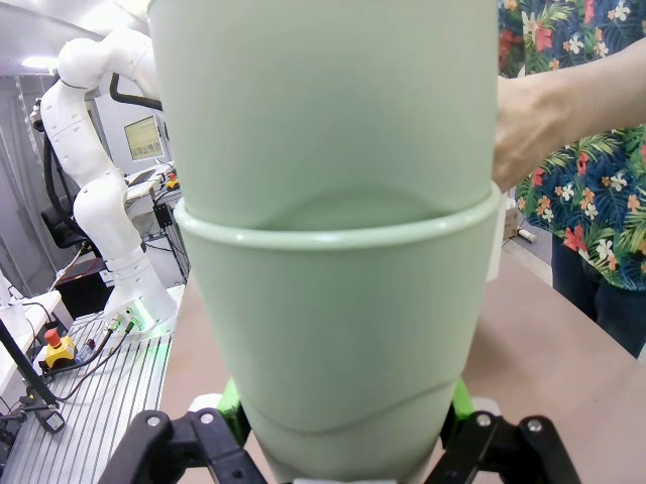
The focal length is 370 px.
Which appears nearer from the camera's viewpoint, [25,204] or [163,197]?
[163,197]

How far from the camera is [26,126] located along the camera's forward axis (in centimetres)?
326.1

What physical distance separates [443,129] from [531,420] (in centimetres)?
8.5

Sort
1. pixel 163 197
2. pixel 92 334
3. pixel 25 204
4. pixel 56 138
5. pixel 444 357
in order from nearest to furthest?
pixel 444 357, pixel 56 138, pixel 92 334, pixel 163 197, pixel 25 204

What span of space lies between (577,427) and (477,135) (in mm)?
385

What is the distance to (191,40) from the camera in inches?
1.99

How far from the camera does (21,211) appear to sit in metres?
3.12

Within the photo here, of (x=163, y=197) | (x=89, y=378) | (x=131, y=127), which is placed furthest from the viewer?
(x=131, y=127)

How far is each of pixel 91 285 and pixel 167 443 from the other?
2385mm

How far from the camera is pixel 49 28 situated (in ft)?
8.32

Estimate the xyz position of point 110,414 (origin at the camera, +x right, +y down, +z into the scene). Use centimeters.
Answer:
(-44.5, 33.5, 60.8)

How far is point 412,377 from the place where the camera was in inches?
3.03

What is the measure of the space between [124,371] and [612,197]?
1.04 metres

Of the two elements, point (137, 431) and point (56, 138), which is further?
point (56, 138)

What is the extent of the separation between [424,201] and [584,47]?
1.835 feet

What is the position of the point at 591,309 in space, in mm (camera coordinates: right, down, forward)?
(594, 122, 640)

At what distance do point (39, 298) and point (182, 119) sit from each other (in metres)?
1.25

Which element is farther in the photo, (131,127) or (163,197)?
(131,127)

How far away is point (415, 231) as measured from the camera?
0.06m

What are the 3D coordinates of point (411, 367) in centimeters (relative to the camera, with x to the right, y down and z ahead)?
(1.9, 2.5, 7.5)

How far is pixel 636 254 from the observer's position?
16.56 inches

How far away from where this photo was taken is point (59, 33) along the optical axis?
278.7 cm

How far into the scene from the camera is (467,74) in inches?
2.13
